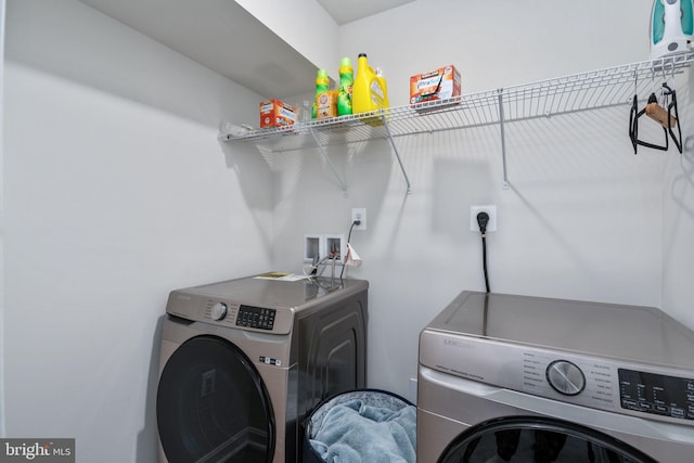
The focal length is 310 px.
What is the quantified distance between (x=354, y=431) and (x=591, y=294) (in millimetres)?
1109

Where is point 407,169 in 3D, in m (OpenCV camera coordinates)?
(0.33, -0.33, 1.66)

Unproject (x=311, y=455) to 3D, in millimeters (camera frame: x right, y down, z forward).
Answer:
(-124, 789, 1079)

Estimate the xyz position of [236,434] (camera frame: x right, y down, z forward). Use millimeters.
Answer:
(-422, 777, 1177)

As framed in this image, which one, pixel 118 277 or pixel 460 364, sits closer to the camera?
pixel 460 364

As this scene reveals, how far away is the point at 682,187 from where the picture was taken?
102 centimetres

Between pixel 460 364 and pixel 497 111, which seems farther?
pixel 497 111

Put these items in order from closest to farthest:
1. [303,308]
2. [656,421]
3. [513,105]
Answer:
[656,421], [303,308], [513,105]

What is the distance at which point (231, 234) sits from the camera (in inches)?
72.8

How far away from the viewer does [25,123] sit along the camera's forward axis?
3.50 feet

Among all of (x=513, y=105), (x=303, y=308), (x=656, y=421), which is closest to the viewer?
(x=656, y=421)

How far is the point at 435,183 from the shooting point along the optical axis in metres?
1.58

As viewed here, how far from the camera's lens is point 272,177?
2148mm

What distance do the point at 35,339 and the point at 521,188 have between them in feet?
6.57

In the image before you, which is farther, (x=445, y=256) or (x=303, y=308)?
(x=445, y=256)

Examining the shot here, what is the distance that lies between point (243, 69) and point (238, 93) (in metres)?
0.21

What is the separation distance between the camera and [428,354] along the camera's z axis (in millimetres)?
858

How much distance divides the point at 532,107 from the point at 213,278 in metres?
1.81

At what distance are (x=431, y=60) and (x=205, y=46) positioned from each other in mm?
1147

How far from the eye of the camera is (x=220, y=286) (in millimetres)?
1549

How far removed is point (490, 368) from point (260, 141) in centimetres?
171

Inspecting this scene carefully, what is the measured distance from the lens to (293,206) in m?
2.06

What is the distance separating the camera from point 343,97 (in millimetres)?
1459
